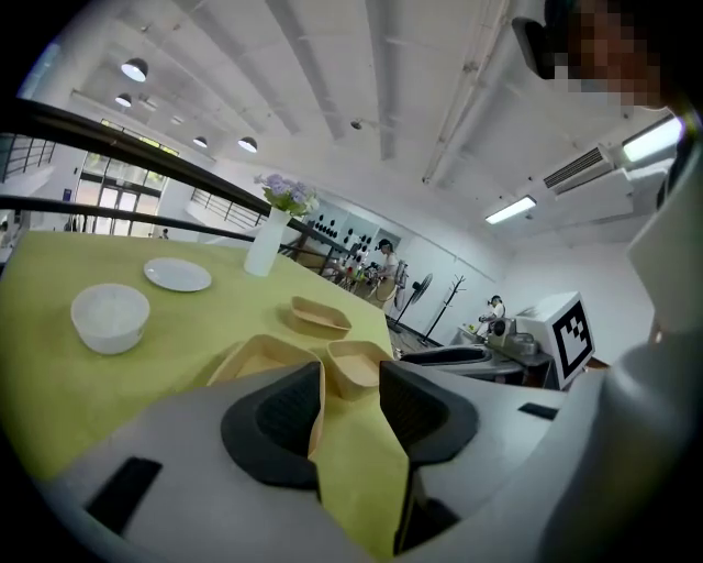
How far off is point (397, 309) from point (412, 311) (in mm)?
409

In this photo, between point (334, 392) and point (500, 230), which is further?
point (500, 230)

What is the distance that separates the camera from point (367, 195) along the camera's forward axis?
386.8 cm

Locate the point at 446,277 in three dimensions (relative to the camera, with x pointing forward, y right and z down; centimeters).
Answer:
(358.8, 220.5, -7.7)

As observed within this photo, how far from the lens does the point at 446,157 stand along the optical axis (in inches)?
96.88

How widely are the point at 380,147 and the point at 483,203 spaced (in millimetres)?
2715

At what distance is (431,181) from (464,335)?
3.688 meters

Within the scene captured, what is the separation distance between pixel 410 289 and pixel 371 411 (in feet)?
11.814

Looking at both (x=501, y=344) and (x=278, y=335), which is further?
(x=278, y=335)

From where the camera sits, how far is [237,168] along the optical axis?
4.252m

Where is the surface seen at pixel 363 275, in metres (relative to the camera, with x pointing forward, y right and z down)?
(2.713, 0.173, -0.090)

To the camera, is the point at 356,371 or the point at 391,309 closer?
the point at 356,371

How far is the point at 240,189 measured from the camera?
2.081 ft

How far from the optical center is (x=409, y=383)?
0.263 ft

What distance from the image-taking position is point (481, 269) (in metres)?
3.428

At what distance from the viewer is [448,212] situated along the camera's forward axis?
3.553 m

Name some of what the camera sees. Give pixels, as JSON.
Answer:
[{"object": "white plate", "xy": [178, 275]}, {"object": "white bowl", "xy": [110, 317]}, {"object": "railing", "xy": [108, 136]}]

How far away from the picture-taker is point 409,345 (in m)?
2.916
